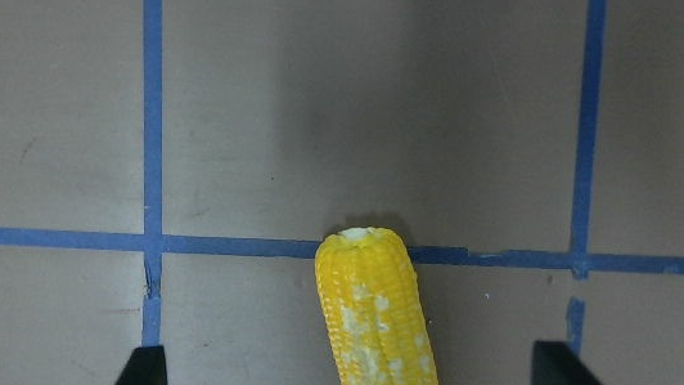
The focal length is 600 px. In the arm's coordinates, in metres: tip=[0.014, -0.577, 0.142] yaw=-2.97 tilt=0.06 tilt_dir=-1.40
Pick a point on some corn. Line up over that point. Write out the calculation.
Corn: at (367, 277)
Where the gripper would land: (324, 239)
Offset right in the picture ≈ 0.019 m
Offset up in the picture ≈ -0.013 m
Picture right, in the arm's axes = (cos(yaw), sin(yaw)) = (cos(-2.97), sin(-2.97)) = (-0.985, -0.171)
Picture up, in the arm's axes = (-sin(yaw), cos(yaw)) = (0.171, -0.985)
Move = offset right · picture right + offset up · picture up = 0.019 · (-0.985, -0.171) + (-0.013) · (0.171, -0.985) = (-0.021, 0.010) m
Goal = tip + move = (0.014, -0.577) + (-0.021, 0.010) = (-0.007, -0.567) m
Distance to move = √((-0.021)² + 0.010²) = 0.023 m
Lined up to begin with (within 0.02 m)? 0.023 ≥ 0.02, so no
